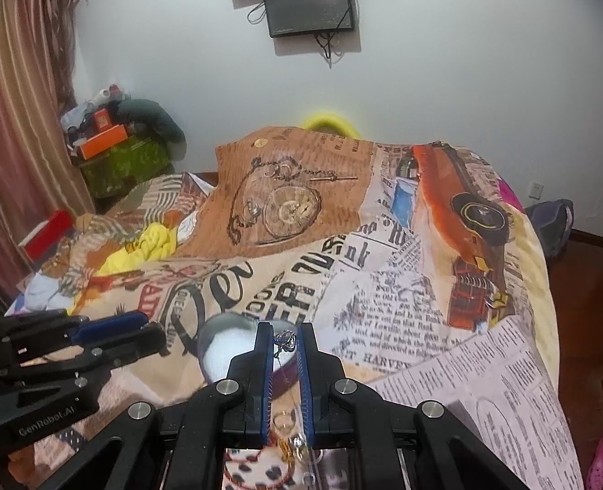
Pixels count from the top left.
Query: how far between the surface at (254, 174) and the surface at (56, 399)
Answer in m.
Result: About 0.597 metres.
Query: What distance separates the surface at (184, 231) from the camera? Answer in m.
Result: Approximately 0.700 metres.
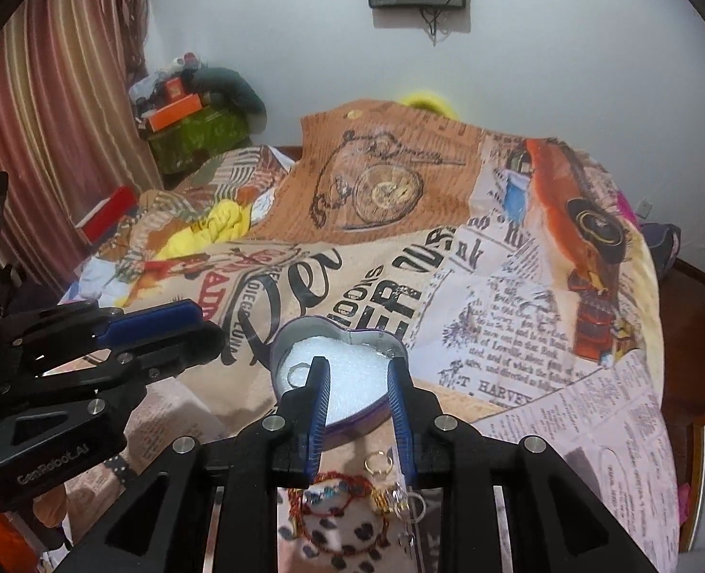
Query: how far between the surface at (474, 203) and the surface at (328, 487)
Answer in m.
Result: About 0.408 metres.
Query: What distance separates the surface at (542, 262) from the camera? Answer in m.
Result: Approximately 0.332 metres.
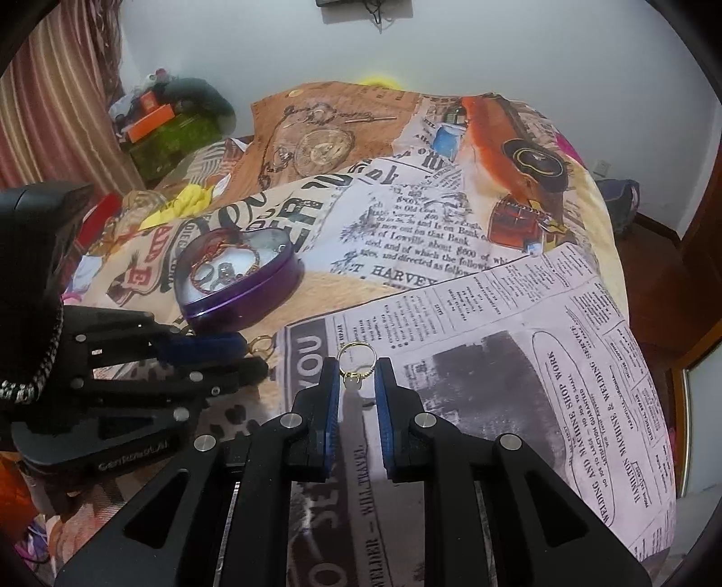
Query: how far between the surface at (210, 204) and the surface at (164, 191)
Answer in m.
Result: About 0.545 metres.
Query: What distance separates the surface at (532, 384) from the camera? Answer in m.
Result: Approximately 0.128 metres.
